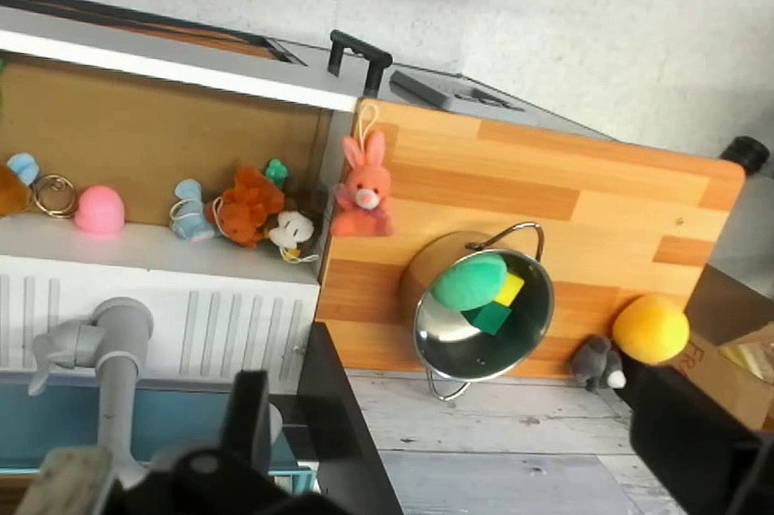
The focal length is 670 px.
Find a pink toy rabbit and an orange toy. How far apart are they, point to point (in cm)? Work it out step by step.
Pink toy rabbit: at (363, 221), depth ≈ 53.7 cm
Orange toy: at (249, 202), depth ≈ 58.5 cm
Offset across the image ≈ 10.1 cm
Depth offset = 58.5 − 53.7 = 4.8 cm
Total distance = √(offset across the image² + depth offset²) = √(10.1² + 4.8²) = 11.2 cm
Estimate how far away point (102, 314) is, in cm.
54.0
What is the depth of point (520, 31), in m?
1.194
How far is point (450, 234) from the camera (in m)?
0.614
